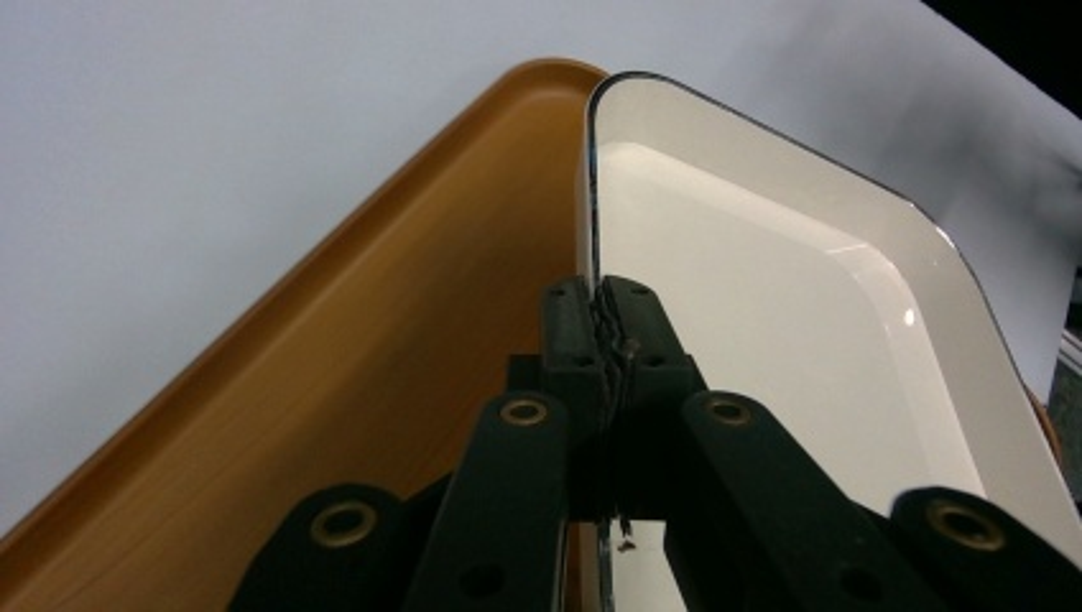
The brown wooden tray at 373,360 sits 17.4 centimetres from the camera.
